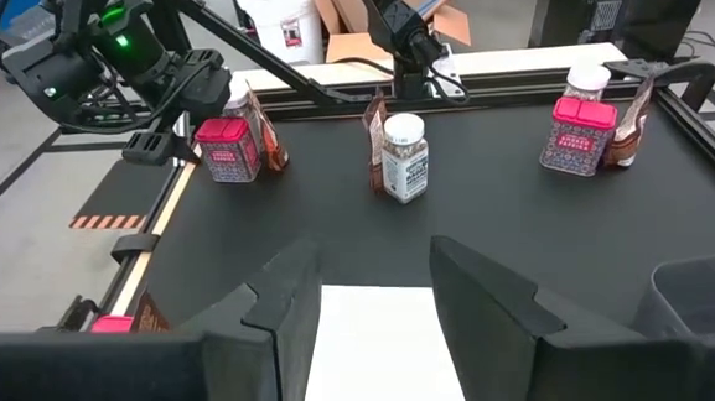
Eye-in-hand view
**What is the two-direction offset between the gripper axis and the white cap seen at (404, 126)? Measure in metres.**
0.060 metres right, 0.048 metres down

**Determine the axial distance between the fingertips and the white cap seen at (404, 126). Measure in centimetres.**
35.3 centimetres

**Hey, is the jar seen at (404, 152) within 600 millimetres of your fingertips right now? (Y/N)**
Y

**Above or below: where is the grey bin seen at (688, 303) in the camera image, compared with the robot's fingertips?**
below

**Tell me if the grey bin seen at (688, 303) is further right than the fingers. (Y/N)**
Y

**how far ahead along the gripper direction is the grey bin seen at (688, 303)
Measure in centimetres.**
19.4 centimetres

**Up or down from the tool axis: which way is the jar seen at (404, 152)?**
down

